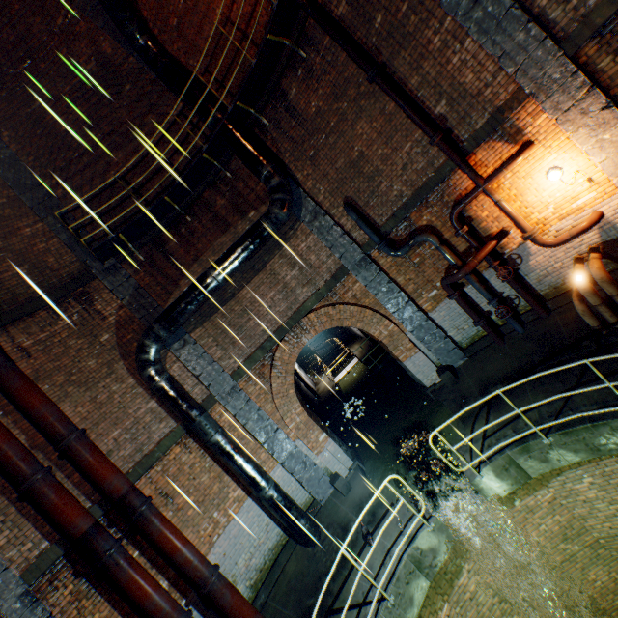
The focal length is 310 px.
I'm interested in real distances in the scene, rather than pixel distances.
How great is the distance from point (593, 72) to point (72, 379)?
1237 cm

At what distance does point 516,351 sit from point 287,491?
7.27 m

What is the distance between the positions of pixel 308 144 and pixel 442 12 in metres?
3.92

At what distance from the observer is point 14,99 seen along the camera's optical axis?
8.27 metres

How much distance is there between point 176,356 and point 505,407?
8591 mm

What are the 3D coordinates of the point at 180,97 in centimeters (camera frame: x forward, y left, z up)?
(838, 349, 574)

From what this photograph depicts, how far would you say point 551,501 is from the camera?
637cm

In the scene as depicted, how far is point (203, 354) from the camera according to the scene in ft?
29.6

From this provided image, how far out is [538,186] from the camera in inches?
262

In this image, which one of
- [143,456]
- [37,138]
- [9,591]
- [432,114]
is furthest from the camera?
[37,138]

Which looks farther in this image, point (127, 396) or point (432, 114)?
point (127, 396)

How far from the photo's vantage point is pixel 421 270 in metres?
8.77

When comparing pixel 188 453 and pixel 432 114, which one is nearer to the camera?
pixel 432 114

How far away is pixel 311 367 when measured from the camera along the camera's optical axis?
28188mm

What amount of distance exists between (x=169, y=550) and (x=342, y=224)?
8.92 metres

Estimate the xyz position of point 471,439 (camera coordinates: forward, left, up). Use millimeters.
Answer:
(7031, -3702, -2977)

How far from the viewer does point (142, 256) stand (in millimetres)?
9453

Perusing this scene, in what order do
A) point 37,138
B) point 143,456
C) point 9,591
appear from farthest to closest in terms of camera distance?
point 37,138, point 143,456, point 9,591

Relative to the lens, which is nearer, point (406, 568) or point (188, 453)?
point (406, 568)

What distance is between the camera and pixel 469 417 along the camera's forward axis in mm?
7672

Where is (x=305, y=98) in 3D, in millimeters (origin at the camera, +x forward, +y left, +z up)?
(8242, 90, 5602)

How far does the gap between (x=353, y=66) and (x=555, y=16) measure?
3890 millimetres

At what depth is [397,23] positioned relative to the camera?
6.45 metres
